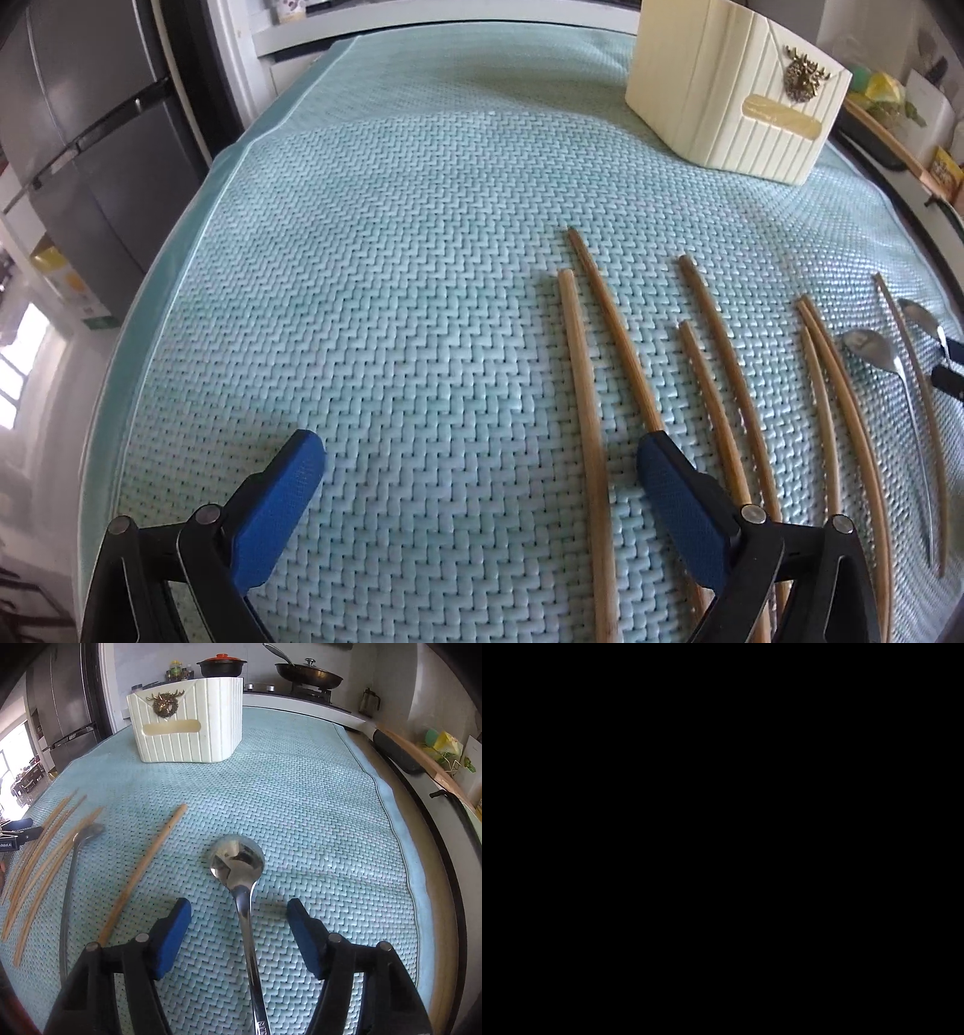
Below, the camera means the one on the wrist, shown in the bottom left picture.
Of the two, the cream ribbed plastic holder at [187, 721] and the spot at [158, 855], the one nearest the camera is the spot at [158, 855].
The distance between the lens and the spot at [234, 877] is 0.130 m.
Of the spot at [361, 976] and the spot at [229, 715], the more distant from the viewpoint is the spot at [229, 715].
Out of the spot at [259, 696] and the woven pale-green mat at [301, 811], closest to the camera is the woven pale-green mat at [301, 811].
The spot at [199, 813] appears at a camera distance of 0.176 m.
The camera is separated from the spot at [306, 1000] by 0.082 m.
